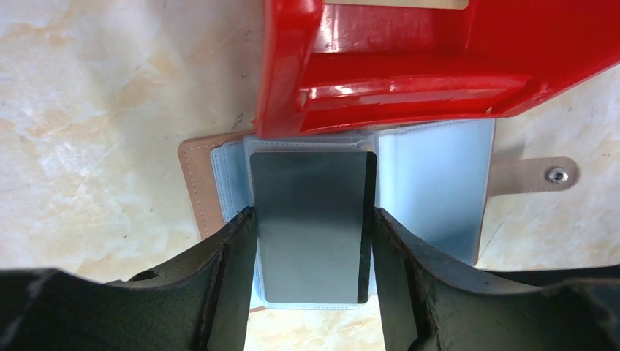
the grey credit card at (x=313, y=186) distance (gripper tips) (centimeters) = 1.9
